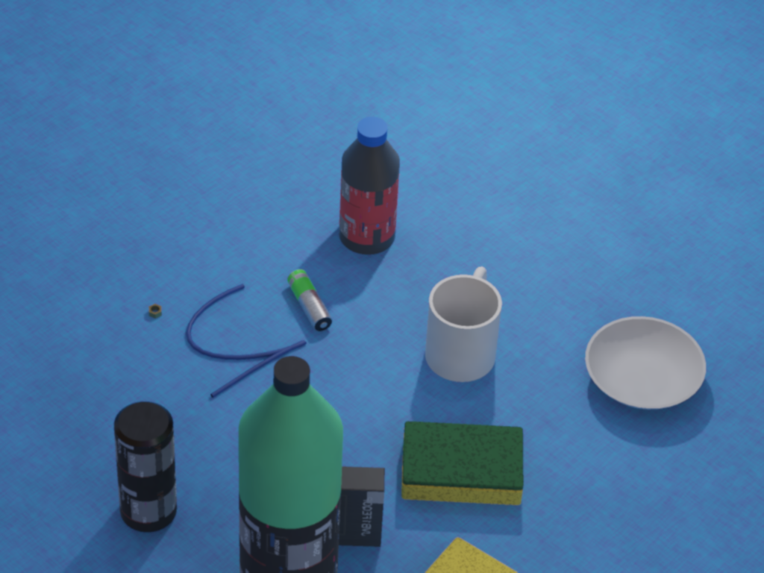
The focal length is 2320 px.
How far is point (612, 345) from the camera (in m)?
2.31
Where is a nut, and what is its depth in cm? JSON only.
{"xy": [155, 308], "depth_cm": 233.7}
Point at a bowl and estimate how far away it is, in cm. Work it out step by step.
Position in the image: (645, 362)
Opposite edges: (586, 362), (705, 362)
Span in pixels = 705 - 586 = 119 px
True span: about 11.8 cm
Depth = focal length * true span / span in pixels = 2320 * 11.8 / 119 = 230.1 cm
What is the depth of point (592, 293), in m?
2.38
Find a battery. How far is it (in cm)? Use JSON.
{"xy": [310, 300], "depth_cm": 232.8}
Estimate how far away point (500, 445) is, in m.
2.20
